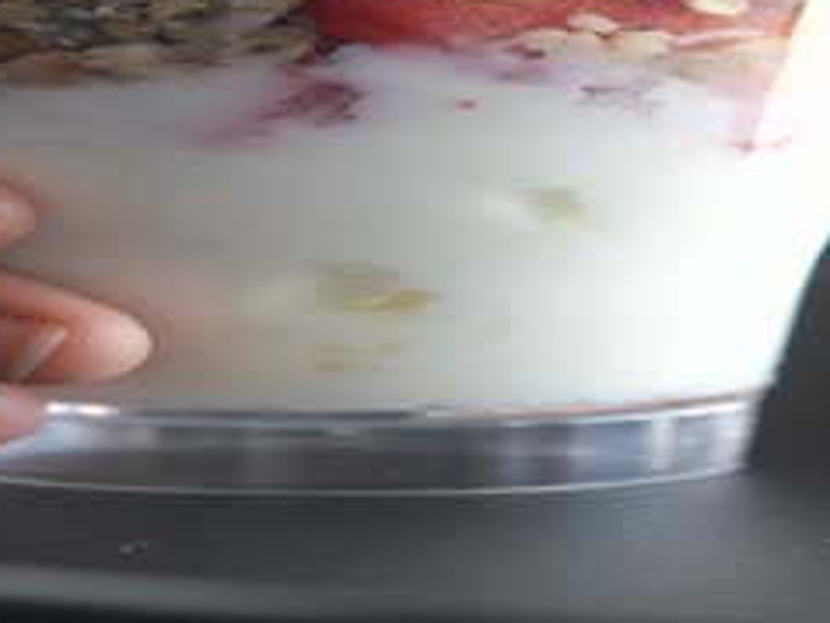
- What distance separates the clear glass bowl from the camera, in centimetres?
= 31.0
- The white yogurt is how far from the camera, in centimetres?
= 31.2
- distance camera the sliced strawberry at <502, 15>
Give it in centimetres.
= 30.2
